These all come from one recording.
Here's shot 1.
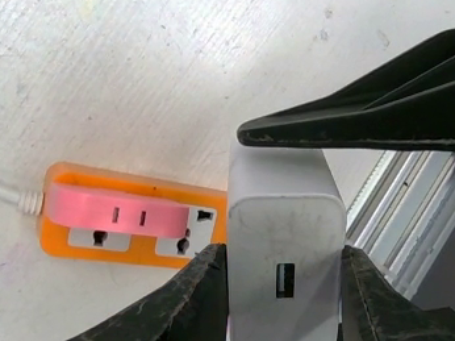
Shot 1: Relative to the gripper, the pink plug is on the left.
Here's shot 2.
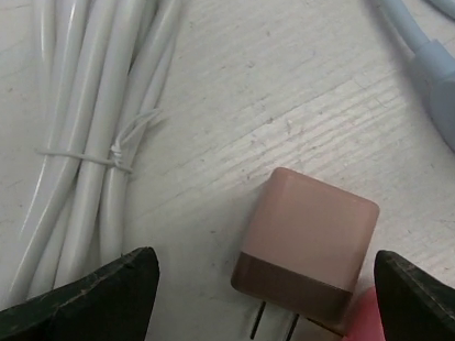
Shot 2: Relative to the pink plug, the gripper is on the left.
